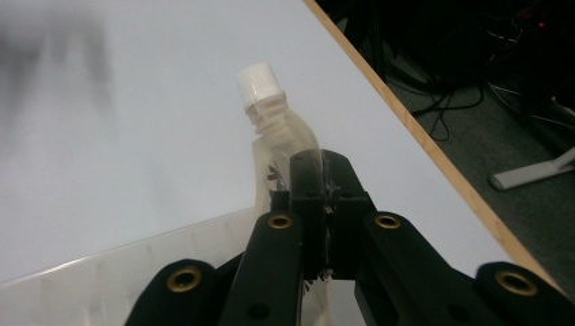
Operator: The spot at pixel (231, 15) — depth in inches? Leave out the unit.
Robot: 18.1
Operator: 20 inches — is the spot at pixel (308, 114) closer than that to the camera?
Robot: yes
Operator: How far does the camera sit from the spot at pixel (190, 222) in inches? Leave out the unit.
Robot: 9.9
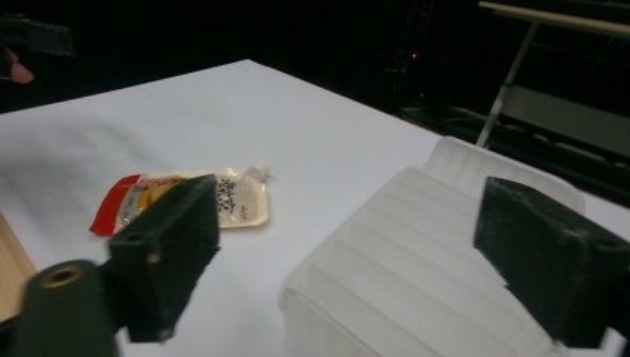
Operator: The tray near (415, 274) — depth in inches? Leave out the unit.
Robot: 9.2
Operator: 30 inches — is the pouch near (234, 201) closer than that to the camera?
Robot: yes
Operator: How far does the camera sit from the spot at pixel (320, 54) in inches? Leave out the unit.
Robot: 70.1
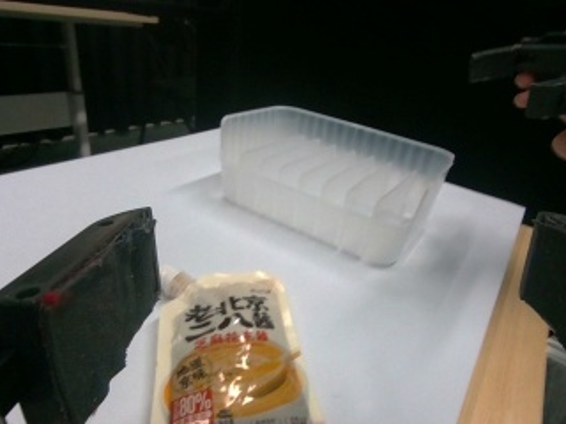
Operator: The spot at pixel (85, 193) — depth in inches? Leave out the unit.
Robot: 16.9
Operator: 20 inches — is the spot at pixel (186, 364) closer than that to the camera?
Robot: yes
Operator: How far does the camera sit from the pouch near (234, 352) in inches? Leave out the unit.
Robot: 9.2
